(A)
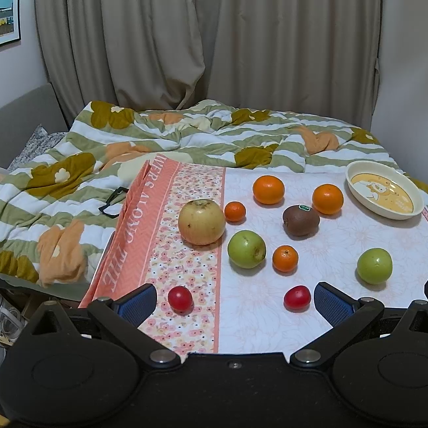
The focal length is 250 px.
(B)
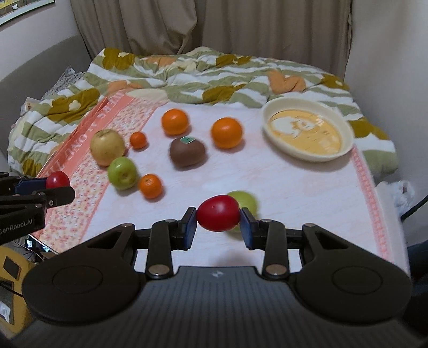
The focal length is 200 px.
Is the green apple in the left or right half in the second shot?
left
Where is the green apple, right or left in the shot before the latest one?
right
